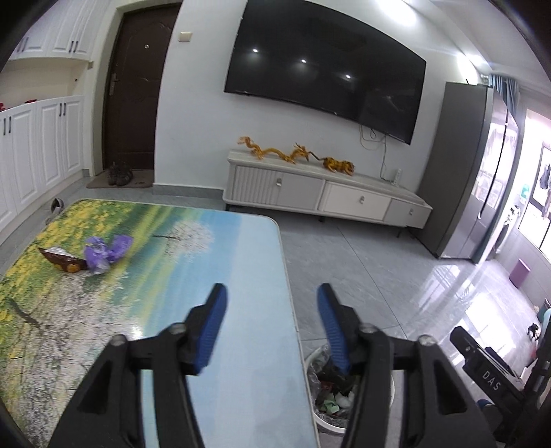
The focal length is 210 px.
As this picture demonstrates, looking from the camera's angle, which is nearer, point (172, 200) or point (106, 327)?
point (106, 327)

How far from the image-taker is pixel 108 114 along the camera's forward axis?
1.525 meters

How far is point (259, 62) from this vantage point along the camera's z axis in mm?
1052

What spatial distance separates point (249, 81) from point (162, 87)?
64.1 cm

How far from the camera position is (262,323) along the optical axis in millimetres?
265

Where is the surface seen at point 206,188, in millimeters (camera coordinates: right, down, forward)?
(-510, -339, 1560)

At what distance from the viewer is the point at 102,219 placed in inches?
14.66

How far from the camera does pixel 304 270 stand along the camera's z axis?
1.111 metres

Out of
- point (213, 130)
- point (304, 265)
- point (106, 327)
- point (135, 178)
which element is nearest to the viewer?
point (106, 327)

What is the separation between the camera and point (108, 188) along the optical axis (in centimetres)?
147.9

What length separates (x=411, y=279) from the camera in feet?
3.959

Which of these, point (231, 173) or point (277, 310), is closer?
point (277, 310)

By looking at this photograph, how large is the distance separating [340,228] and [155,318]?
1.552 metres

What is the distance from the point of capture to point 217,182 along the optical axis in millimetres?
1557

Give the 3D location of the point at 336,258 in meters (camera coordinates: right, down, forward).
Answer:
(0.396, 0.161, 1.257)

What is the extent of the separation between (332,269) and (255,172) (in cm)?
73.5

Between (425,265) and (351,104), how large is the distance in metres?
1.400

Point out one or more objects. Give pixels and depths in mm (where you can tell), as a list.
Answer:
- table (241, 345): 230 mm
- brown snack wrapper (60, 262)
- crumpled purple bag (107, 253): 264 mm
- large wall television (324, 72): 1130 mm
- dark door (138, 86): 1453 mm
